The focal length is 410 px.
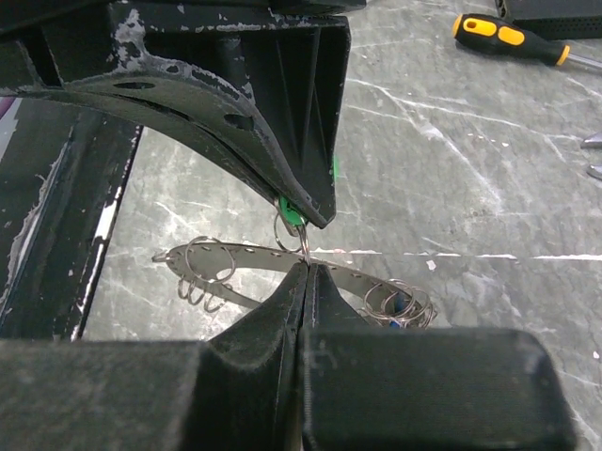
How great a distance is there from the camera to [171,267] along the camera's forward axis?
0.317 metres

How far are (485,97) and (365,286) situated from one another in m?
0.208

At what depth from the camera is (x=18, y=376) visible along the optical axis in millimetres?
34

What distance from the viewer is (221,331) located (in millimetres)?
297

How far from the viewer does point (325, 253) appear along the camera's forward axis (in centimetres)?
31.2

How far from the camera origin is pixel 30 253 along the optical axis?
0.340 metres

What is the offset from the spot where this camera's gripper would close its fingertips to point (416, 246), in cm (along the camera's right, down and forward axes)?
(8.4, -0.2, 15.6)

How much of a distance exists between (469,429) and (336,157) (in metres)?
0.327

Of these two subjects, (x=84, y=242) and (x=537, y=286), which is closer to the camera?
(x=537, y=286)

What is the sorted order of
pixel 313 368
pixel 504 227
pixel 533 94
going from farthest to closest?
1. pixel 533 94
2. pixel 504 227
3. pixel 313 368

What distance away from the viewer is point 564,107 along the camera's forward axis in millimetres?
341

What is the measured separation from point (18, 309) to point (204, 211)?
15.6 centimetres

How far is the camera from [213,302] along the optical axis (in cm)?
30.7

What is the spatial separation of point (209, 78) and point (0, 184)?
36.7 centimetres

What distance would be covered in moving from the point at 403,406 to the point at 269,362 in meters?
0.025

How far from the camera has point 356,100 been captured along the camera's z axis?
14.54 inches

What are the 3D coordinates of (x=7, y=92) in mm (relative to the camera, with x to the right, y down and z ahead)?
(-64, -29, 92)

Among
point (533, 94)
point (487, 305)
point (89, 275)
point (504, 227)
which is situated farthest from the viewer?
point (533, 94)

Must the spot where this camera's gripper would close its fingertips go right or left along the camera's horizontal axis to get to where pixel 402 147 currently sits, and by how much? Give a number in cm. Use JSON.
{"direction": "right", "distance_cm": 8.3}

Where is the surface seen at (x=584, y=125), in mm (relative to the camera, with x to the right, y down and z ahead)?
(243, -86, 331)

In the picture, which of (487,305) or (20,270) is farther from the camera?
(20,270)

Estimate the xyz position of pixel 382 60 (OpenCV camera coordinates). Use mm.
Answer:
(78, -158, 386)

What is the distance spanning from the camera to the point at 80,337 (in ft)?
1.012

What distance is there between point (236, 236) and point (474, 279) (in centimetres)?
18.4

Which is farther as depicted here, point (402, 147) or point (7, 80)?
point (402, 147)

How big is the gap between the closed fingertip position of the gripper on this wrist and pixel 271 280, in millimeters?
163

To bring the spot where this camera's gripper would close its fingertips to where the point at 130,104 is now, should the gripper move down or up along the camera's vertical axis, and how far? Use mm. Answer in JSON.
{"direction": "up", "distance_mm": 49}
